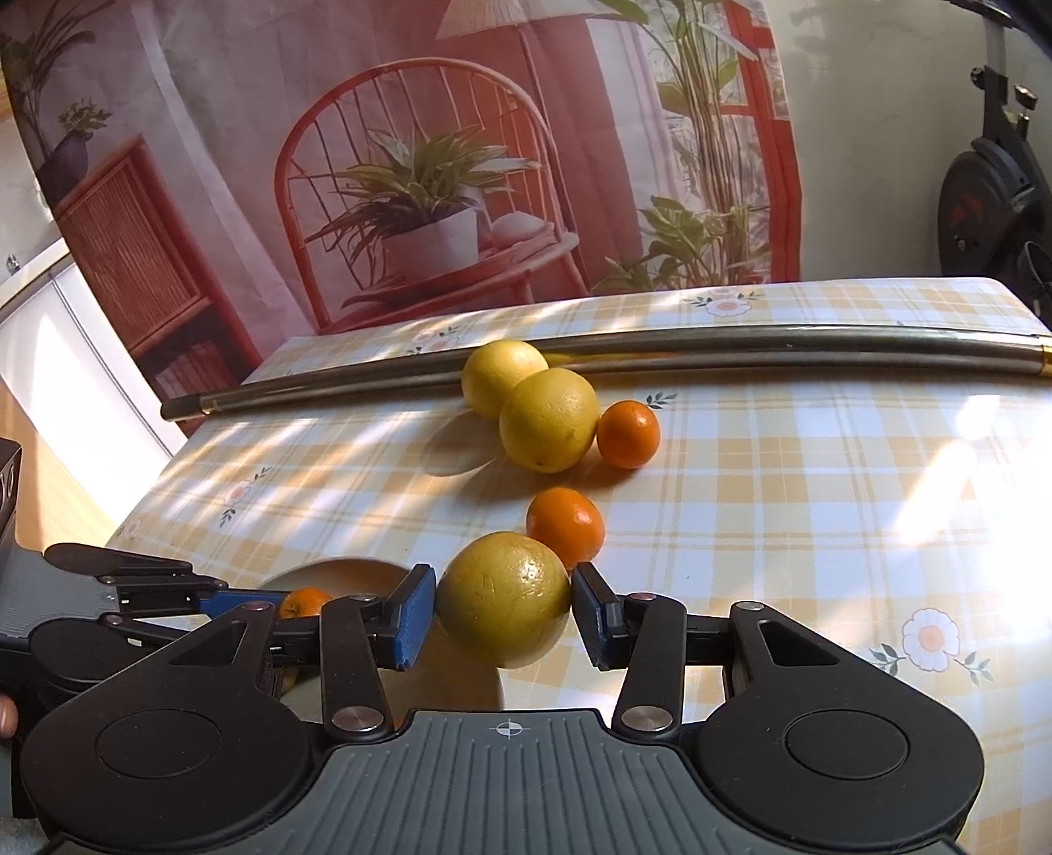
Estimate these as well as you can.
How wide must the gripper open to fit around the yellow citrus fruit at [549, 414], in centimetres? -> 5.0
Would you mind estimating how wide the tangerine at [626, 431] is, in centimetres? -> 3.4
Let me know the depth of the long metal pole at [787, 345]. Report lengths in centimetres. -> 26.6
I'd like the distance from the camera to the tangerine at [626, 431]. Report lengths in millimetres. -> 248
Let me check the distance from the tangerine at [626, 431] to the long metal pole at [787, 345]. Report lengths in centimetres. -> 13.0
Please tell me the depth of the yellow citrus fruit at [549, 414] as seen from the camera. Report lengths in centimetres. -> 25.0
